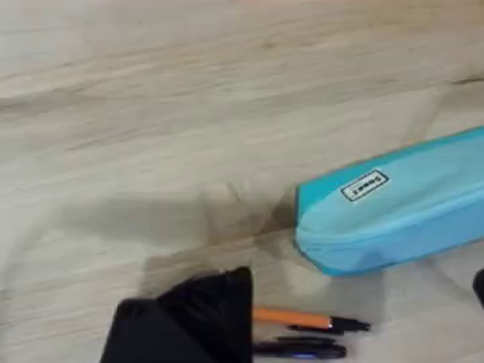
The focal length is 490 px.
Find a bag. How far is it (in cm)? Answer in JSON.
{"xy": [414, 203], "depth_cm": 31.8}
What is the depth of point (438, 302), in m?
0.409
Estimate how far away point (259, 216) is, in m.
0.385
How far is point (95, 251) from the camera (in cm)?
36.3
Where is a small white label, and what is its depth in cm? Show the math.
Location: (372, 180)
Opposite edges: (345, 196), (384, 174)
Size in pixels = sqrt((384 - 345)^2 + (196 - 174)^2) = 45 px
Actual size: about 3.3 cm
Depth = focal length * actual size / size in pixels = 490 * 3.3 / 45 = 35.9 cm
